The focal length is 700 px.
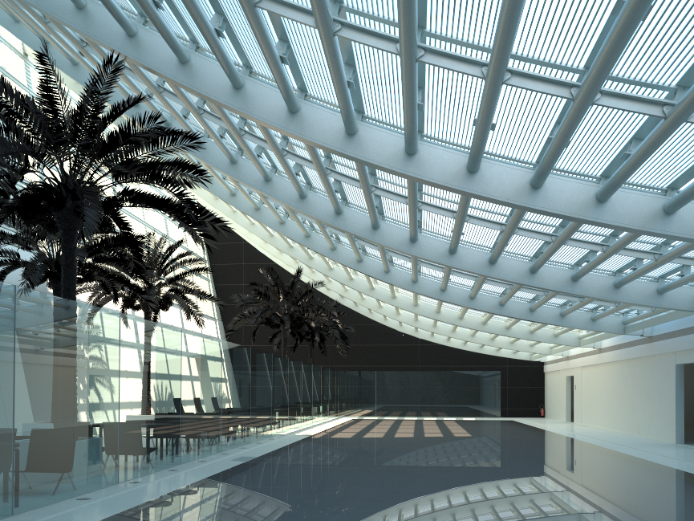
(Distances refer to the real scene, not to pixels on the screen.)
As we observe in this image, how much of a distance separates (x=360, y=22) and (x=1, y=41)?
781 inches

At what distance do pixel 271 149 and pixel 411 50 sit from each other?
671 cm

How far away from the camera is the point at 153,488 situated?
10.1 metres

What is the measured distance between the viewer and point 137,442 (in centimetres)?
1121

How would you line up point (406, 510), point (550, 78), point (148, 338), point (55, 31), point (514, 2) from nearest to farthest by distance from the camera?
1. point (514, 2)
2. point (550, 78)
3. point (406, 510)
4. point (148, 338)
5. point (55, 31)

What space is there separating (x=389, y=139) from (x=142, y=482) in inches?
256

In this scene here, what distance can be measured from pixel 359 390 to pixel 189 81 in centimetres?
2999

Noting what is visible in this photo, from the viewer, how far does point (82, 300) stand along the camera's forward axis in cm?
2434

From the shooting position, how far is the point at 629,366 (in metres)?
24.0

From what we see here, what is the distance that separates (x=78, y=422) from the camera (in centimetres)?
930

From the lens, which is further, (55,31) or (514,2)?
(55,31)

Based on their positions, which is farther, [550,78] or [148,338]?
[148,338]

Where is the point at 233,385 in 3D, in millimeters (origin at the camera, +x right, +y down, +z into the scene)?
(-2842, 3115, 17290)

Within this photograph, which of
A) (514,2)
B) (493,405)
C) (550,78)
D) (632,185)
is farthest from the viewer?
(493,405)

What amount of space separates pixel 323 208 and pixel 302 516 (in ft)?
33.4

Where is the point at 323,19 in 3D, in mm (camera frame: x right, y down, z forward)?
(-242, -2460, 7806)

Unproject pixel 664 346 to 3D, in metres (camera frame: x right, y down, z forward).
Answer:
(9.35, 2.51, 20.45)

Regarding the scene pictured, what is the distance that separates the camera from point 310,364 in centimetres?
2982

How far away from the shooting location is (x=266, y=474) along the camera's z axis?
39.3 feet

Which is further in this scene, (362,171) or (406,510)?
(362,171)

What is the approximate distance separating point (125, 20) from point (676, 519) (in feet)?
33.8

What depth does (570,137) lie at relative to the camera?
860 centimetres

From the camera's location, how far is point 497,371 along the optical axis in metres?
38.9
